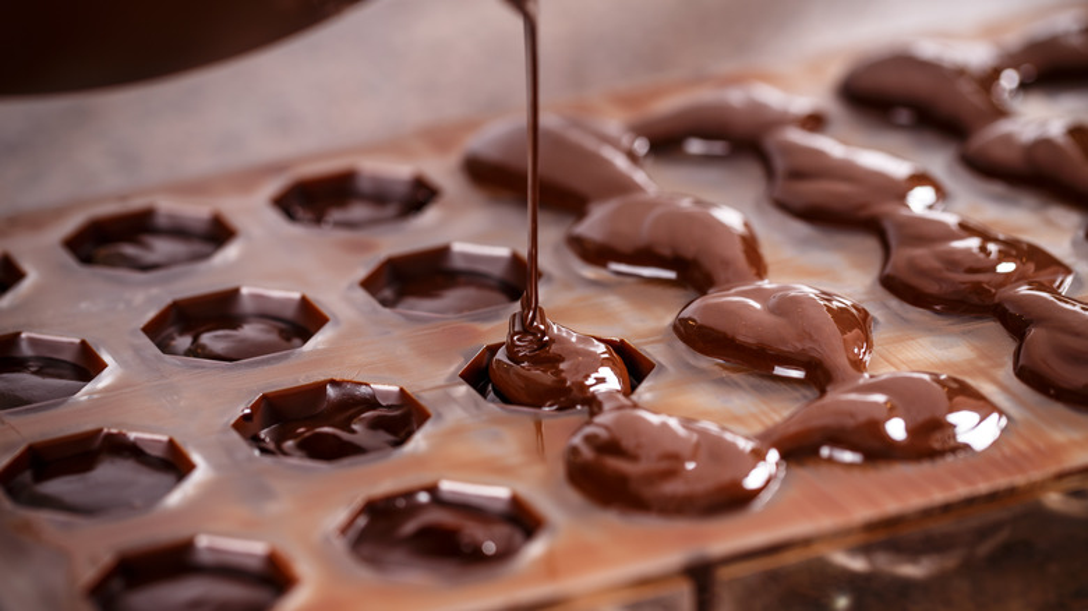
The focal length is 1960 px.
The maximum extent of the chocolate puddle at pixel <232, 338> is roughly 1 inch.
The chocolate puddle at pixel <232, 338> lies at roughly 13 inches from the camera.
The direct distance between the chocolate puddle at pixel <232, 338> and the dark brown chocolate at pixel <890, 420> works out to 4 inches.
